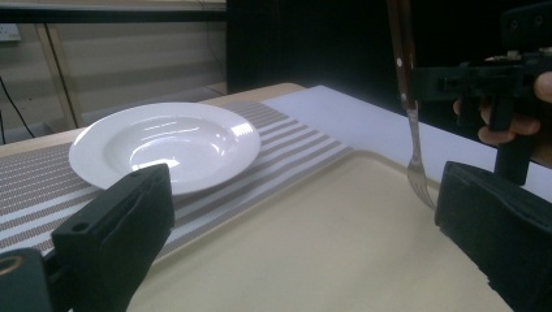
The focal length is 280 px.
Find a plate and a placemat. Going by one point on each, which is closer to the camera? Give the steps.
Plate: pixel (194, 137), depth ≈ 39.9 cm
Placemat: pixel (44, 193), depth ≈ 28.9 cm
Depths: 28.9 < 39.9
Closer to the camera: placemat
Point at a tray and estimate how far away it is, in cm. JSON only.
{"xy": [337, 247], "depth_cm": 26.5}
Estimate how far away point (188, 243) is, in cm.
23.8
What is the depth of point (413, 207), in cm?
32.6
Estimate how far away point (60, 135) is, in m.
0.42
